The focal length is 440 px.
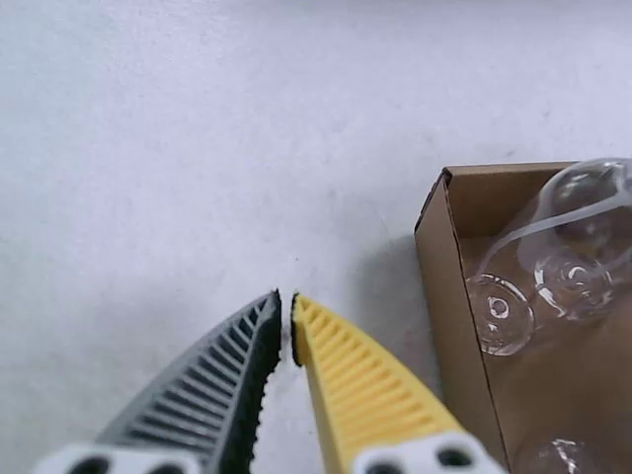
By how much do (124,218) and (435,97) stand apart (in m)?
0.183

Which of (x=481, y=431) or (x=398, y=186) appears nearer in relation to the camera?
(x=481, y=431)

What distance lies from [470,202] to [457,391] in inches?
2.97

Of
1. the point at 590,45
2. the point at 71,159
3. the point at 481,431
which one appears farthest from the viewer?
the point at 590,45

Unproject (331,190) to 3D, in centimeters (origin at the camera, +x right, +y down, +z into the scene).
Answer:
(0.7, -2.4, 22.6)

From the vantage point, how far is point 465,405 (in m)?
0.156

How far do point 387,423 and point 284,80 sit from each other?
0.719 feet

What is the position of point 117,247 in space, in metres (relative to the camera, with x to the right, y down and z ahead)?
(-0.092, 0.004, 0.205)

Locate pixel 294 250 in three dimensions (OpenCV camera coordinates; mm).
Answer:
(-11, 6, 209)

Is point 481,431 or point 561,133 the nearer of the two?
point 481,431

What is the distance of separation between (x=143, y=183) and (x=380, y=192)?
119mm

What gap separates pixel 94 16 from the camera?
0.282 metres

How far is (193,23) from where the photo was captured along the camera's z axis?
11.15 inches

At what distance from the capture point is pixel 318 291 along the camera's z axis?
0.199m

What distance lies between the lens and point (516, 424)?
0.175 m

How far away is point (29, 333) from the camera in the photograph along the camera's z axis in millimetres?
184

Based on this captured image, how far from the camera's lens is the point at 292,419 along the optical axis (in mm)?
173

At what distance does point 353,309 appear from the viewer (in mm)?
196

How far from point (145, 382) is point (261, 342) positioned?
0.090 metres

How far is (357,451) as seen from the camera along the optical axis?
0.081 metres

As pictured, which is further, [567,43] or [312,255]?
[567,43]

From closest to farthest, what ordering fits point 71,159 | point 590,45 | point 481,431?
point 481,431 < point 71,159 < point 590,45

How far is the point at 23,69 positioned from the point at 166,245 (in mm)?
150
